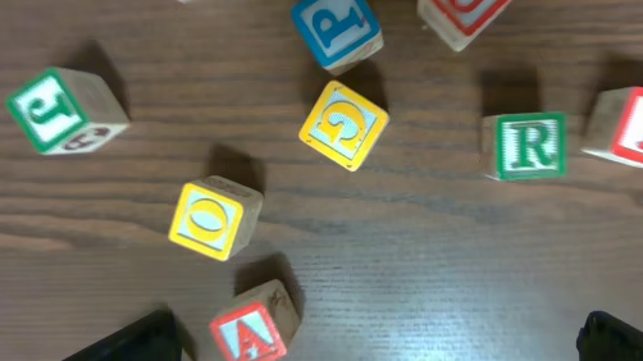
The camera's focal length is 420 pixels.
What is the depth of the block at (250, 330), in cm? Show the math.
True size ~ 4.3 cm
Edges: (217, 347), (296, 308)
Size in the image = sqrt((296 - 217)**2 + (347 - 308)**2) = 88 px
Distance from the camera = focal length * true size / size in the image = 420 * 4.3 / 88 = 20.5 cm
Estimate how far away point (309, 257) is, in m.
0.222
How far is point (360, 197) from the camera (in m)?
0.215
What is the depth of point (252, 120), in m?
0.213
